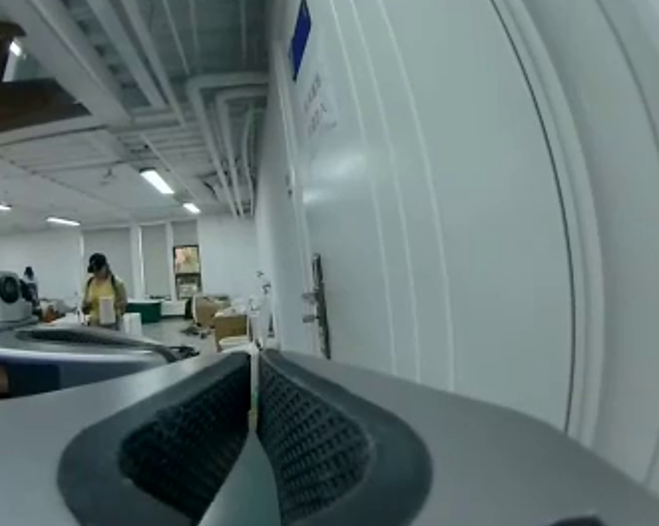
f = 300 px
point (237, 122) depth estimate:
228.1 cm
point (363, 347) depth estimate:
70.6 cm
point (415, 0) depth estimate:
30.2 cm
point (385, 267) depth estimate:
55.4 cm
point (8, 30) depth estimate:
65.9 cm
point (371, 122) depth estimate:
50.5 cm
